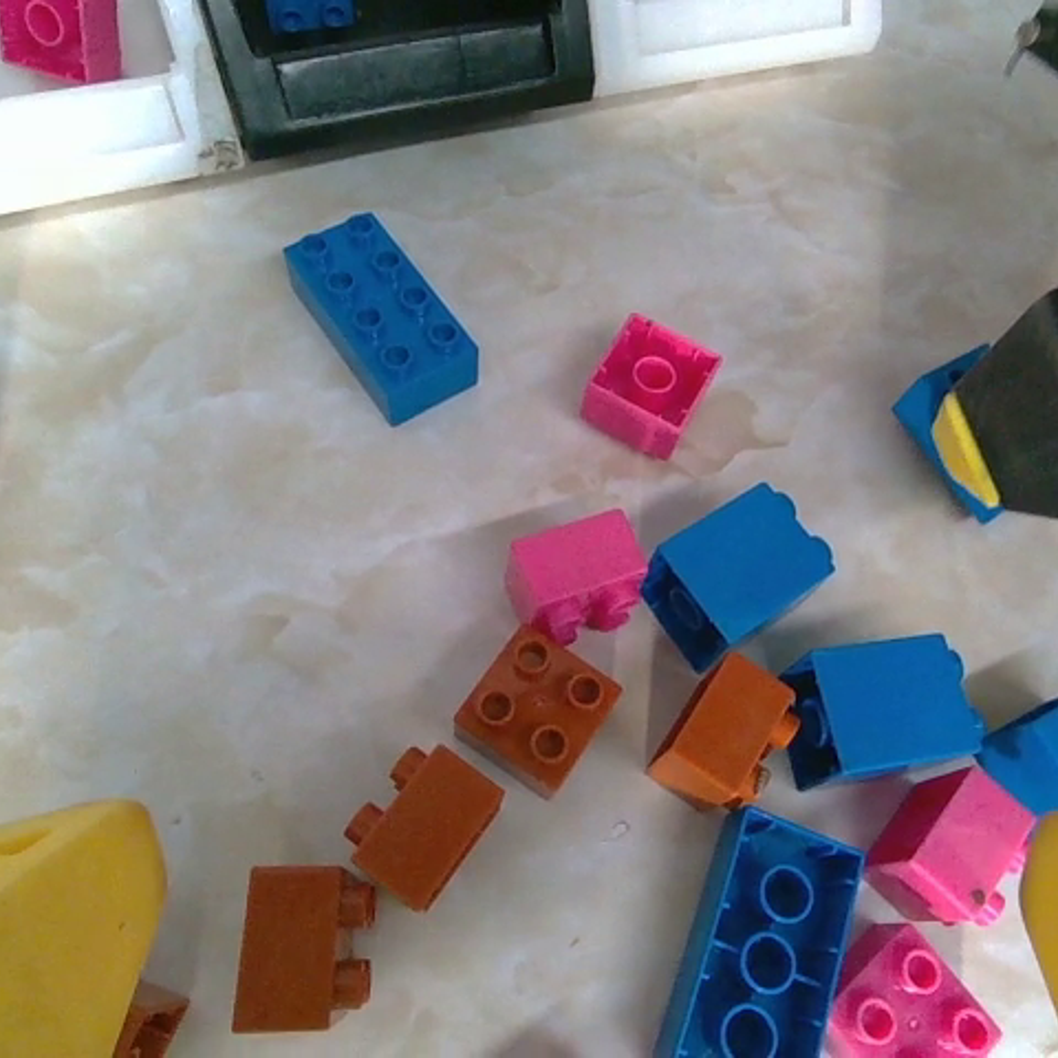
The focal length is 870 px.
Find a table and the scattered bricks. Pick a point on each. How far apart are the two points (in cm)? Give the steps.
Table: at (184, 554), depth ≈ 24.3 cm
Scattered bricks: at (732, 574), depth ≈ 22.8 cm
Difference across the image ≈ 15.2 cm
Depth difference = 24.3 − 22.8 = 1.5 cm
Total distance = √(difference across the image² + depth difference²) = √(15.2² + 1.5²) = 15.3 cm
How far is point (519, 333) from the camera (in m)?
0.289
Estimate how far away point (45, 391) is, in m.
0.258
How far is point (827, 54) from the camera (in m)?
0.330
